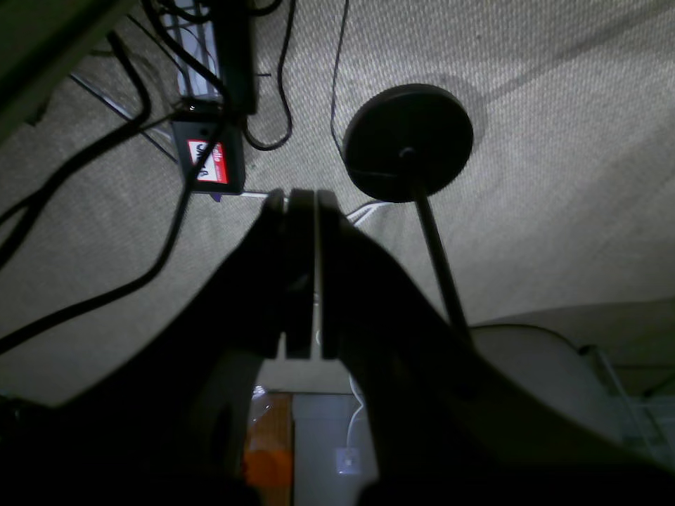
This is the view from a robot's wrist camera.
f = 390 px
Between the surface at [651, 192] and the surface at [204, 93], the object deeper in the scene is the surface at [651, 192].
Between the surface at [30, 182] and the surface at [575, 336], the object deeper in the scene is the surface at [575, 336].
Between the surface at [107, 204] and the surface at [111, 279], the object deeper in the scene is the surface at [111, 279].
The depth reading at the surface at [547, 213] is 783 millimetres.
